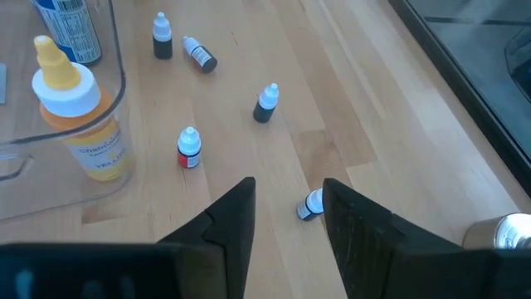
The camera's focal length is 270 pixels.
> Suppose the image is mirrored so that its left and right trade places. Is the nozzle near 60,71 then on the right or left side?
right
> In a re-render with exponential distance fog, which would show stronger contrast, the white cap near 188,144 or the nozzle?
the nozzle
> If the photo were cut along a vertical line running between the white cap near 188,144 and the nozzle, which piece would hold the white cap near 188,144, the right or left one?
right
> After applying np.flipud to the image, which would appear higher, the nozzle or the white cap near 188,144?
the white cap
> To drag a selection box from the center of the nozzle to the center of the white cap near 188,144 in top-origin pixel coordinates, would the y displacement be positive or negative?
positive
